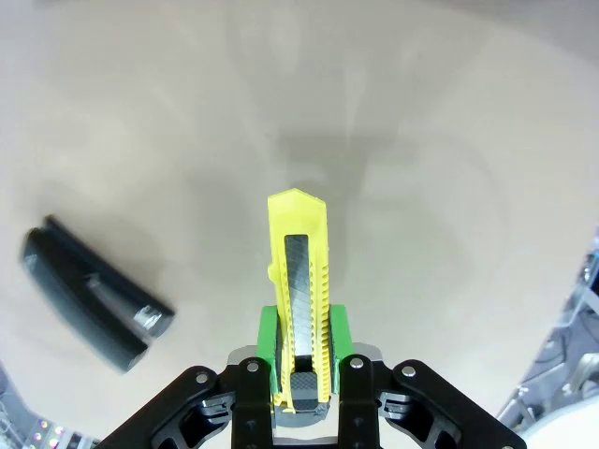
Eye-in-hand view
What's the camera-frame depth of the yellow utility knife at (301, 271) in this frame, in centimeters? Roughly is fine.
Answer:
13 centimeters
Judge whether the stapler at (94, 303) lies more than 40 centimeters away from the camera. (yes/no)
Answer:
No
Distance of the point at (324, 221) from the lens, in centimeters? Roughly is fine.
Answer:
12 centimeters
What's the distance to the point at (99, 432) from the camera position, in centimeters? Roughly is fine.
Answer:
32 centimeters
